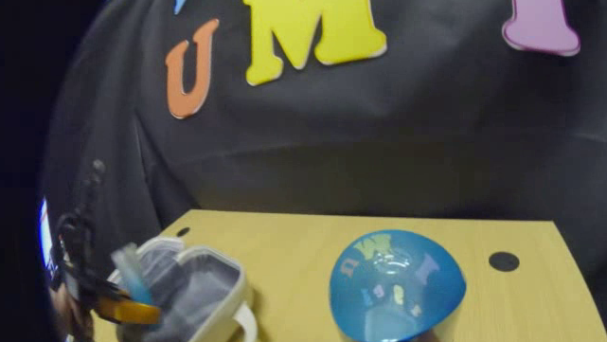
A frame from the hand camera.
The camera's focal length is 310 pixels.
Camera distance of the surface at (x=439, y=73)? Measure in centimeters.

53.4

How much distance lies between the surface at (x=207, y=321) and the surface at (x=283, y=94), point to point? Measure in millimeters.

553

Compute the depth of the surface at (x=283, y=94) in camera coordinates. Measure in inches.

28.1

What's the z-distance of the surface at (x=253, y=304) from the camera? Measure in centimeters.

49.0

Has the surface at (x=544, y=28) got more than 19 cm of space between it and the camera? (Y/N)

Y

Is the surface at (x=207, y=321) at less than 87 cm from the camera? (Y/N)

Y

